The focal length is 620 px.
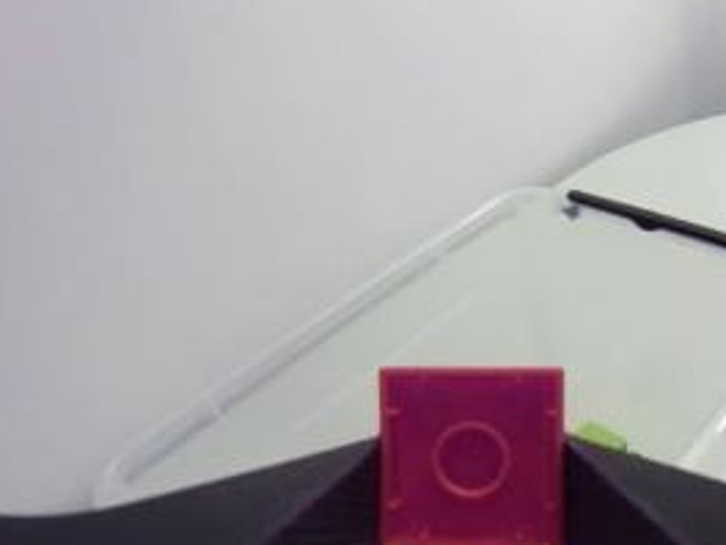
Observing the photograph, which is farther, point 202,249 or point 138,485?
point 202,249

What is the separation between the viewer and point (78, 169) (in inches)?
16.96

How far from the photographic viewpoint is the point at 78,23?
1.308ft

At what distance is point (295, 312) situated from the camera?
0.574 m

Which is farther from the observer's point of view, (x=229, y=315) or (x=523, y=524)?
(x=229, y=315)

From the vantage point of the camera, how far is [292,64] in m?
0.507

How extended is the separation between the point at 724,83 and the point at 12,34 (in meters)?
1.036

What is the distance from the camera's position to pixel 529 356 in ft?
1.223

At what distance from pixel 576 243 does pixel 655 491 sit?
0.271 metres

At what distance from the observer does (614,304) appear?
1.043 ft

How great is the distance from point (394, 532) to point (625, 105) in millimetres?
806

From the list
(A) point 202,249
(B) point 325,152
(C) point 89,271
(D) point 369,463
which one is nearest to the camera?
(D) point 369,463

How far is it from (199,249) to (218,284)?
3.7cm

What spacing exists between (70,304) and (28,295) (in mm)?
35

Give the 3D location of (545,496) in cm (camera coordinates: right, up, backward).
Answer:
(3.0, -3.8, -9.8)

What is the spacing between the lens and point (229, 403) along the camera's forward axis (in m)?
0.277

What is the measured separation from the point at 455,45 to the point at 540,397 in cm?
55.2

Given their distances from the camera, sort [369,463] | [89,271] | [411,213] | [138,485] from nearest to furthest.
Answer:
[369,463], [138,485], [89,271], [411,213]

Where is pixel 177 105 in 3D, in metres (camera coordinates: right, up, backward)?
(-0.148, 0.128, -0.462)

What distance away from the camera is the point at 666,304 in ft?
0.937

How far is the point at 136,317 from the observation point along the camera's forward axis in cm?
48.6

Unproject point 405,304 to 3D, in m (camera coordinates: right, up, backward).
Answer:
(0.022, -0.016, -0.319)

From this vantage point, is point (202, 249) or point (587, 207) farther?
point (202, 249)
